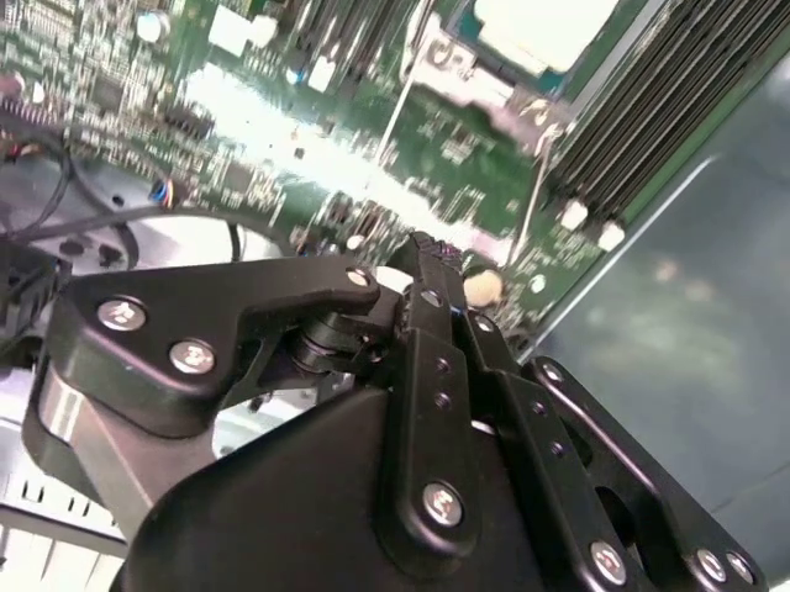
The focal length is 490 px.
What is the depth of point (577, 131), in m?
0.199
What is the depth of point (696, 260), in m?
0.209
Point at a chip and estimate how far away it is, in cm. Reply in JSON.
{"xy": [108, 91], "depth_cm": 19.4}
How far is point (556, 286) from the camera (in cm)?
24.1
